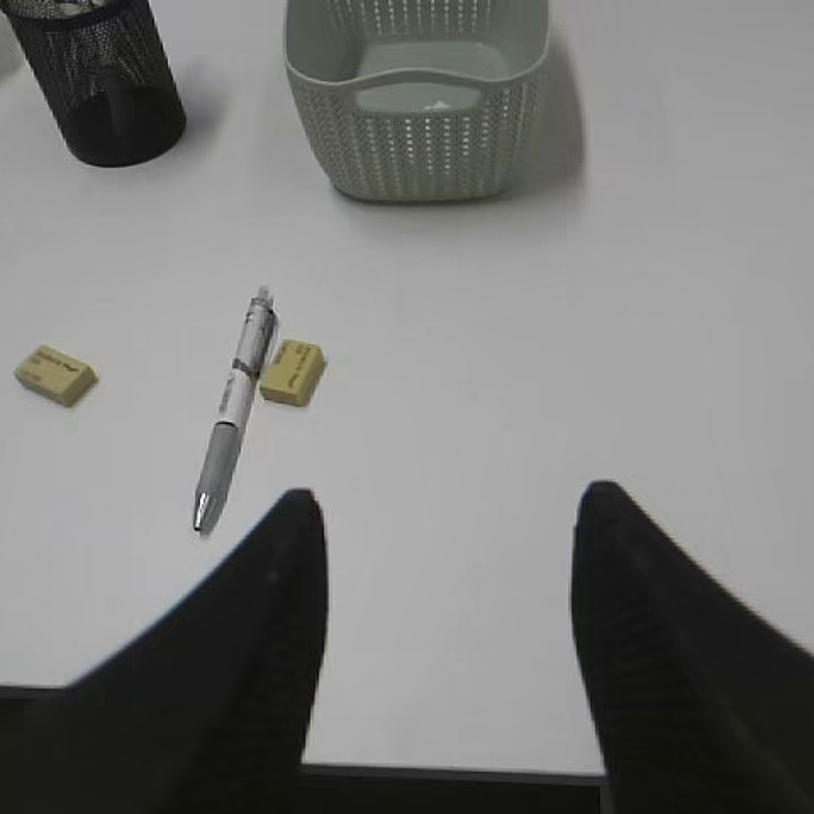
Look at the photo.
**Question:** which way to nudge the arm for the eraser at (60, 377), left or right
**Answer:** left

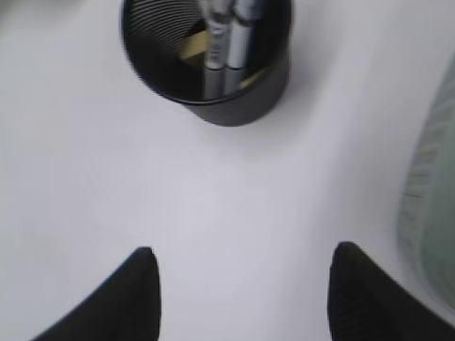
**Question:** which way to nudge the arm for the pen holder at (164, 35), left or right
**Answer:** left

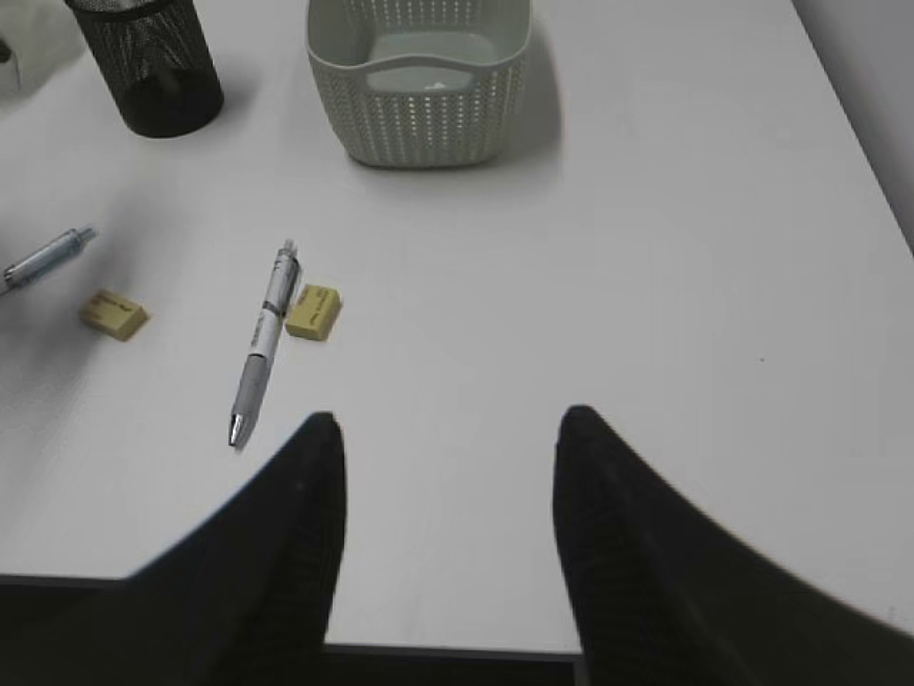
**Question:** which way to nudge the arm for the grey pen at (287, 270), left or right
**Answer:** left

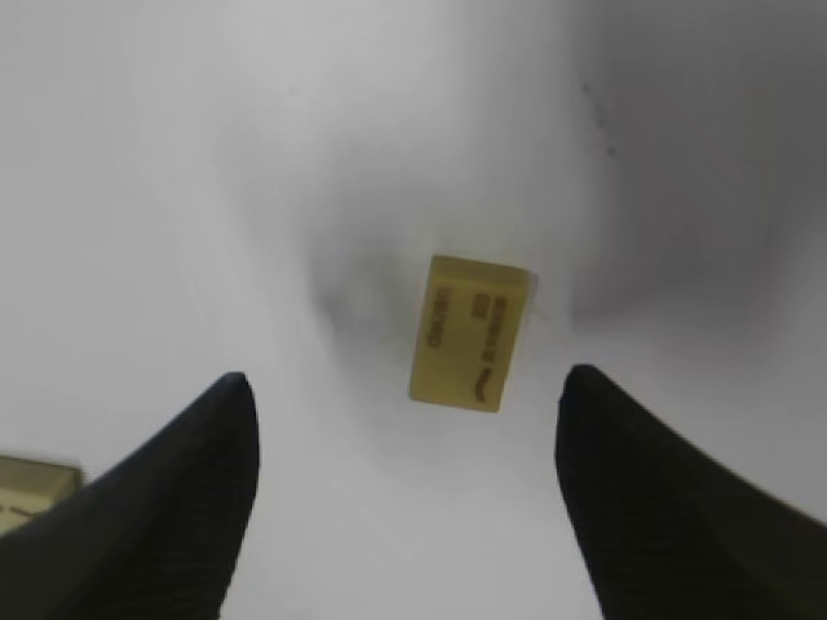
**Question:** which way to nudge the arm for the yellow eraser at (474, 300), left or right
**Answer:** right

